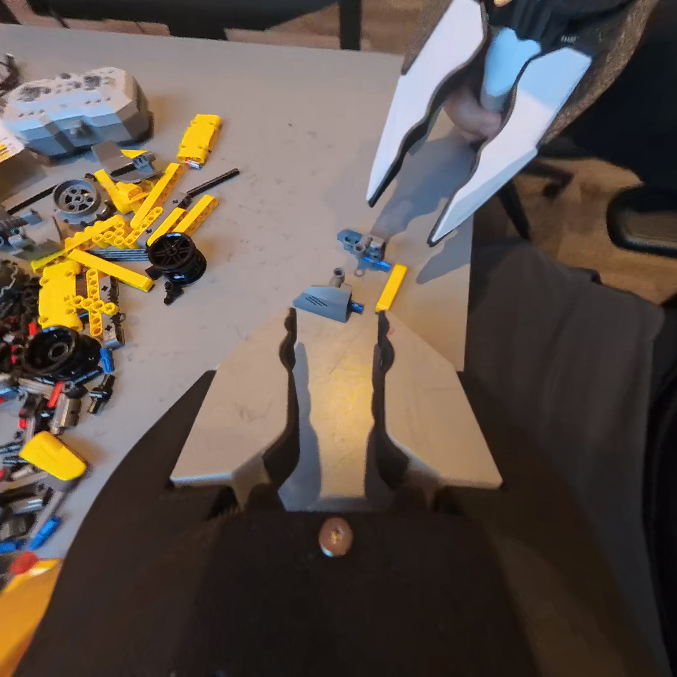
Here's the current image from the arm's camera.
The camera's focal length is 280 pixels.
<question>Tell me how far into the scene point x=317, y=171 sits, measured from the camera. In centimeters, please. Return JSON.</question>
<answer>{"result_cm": 24.2}</answer>
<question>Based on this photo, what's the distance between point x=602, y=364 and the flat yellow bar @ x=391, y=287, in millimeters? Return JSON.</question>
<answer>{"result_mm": 209}</answer>
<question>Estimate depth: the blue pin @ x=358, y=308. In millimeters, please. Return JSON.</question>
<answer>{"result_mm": 188}</answer>
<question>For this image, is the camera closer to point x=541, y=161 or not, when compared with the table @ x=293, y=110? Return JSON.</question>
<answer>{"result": false}</answer>
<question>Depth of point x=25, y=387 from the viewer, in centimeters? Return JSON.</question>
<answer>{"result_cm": 17.5}</answer>
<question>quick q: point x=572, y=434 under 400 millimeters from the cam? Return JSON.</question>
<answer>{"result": true}</answer>
